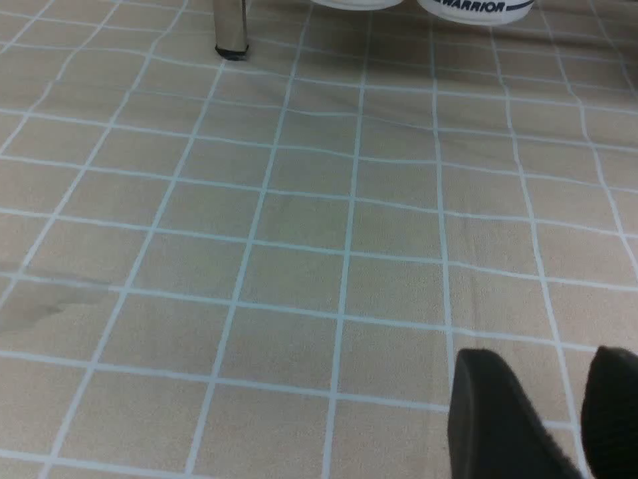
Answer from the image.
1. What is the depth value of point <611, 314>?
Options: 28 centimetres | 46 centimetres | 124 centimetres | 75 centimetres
28 centimetres
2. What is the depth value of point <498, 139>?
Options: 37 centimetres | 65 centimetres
37 centimetres
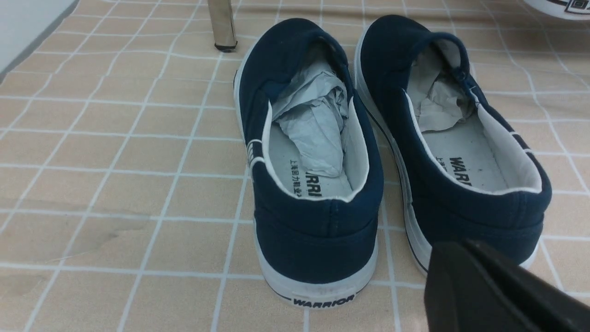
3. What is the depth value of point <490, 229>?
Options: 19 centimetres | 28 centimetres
19 centimetres
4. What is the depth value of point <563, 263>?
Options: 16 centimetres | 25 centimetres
25 centimetres
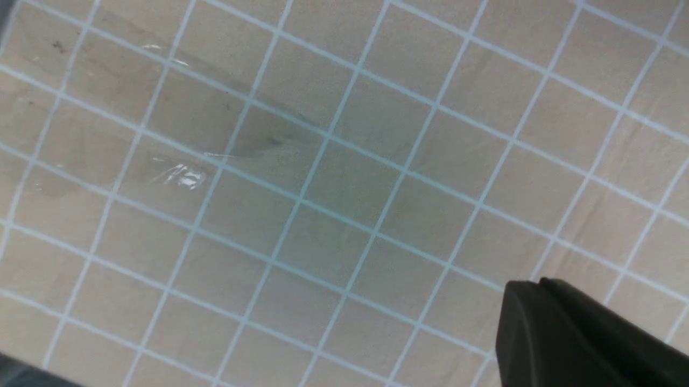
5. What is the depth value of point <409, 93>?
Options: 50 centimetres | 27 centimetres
27 centimetres
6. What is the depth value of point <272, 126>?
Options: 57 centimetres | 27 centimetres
27 centimetres
